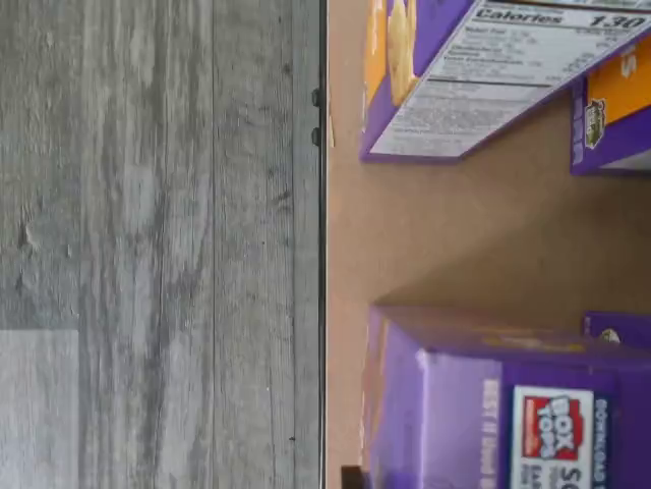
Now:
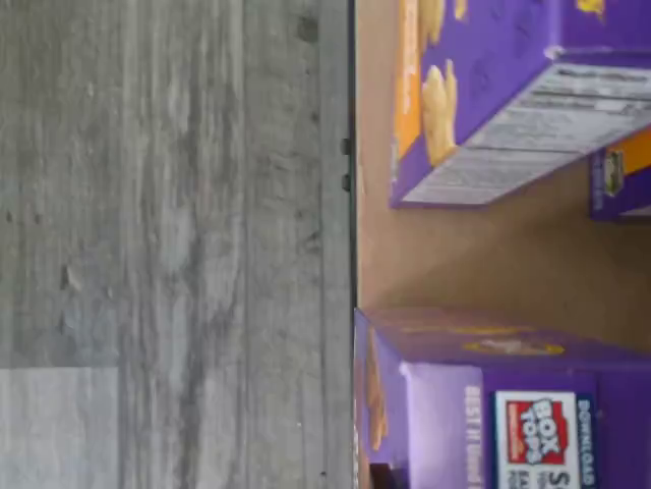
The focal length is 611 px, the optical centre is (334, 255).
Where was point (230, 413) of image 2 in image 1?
[196, 377]
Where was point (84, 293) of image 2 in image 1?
[43, 253]
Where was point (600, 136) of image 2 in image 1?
[570, 63]
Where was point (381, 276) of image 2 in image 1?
[351, 234]
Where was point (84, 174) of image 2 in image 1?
[42, 127]
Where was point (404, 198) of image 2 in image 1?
[372, 149]
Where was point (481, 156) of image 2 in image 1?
[445, 91]
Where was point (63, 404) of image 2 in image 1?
[22, 367]
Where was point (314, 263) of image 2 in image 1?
[286, 223]
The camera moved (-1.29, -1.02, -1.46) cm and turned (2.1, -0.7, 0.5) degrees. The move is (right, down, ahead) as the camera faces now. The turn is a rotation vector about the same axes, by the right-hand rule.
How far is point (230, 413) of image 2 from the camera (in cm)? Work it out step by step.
In image 1: (196, 377)
Lens distortion: small
With the camera's turn undone = (196, 377) rotated by (-2.1, 0.7, -0.5) degrees = (204, 401)
Shift in x = 204 - 230 = -26 px
Pixels from centre = 204 - 334 = -130 px
Depth = (focal length × move right - pixels from centre × move ahead) / shift = (611 × (-1.29) - (-130) × (-1.46)) / (-26) = (-788.19 - 189.8) / (-26) = -977.99 / (-26) = 37.6 cm
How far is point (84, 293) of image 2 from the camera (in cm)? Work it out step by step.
In image 1: (43, 253)
Lens distortion: small
With the camera's turn undone = (43, 253) rotated by (-2.1, 0.7, -0.5) degrees = (52, 278)
Shift in x = 52 - 84 = -32 px
Pixels from centre = 52 - 334 = -282 px
Depth = (focal length × move right - pixels from centre × move ahead) / shift = (611 × (-1.29) - (-282) × (-1.46)) / (-32) = (-788.19 - 411.72) / (-32) = -1199.91 / (-32) = 37.5 cm
